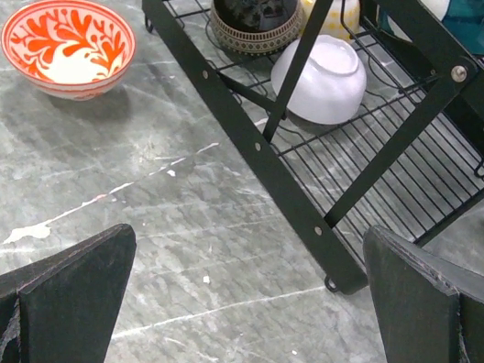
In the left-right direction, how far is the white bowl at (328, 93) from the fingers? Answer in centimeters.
The left/right displacement of the white bowl at (328, 93) relative to the tool tip is 7 cm right.
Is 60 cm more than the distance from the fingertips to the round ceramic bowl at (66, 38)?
yes
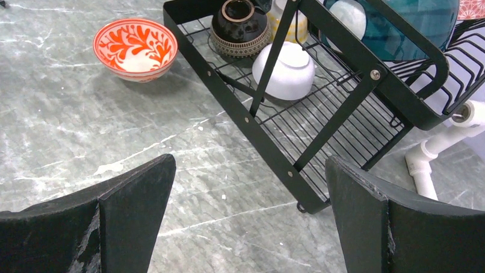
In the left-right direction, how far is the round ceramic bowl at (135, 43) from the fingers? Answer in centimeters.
The left/right displacement of the round ceramic bowl at (135, 43) relative to the tool tip is 20 cm left.
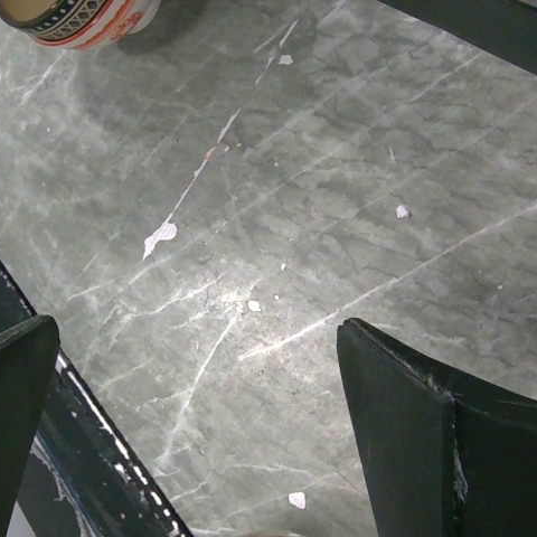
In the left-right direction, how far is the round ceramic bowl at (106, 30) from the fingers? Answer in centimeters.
The left/right displacement of the round ceramic bowl at (106, 30) relative to the tool tip is 6 cm left.
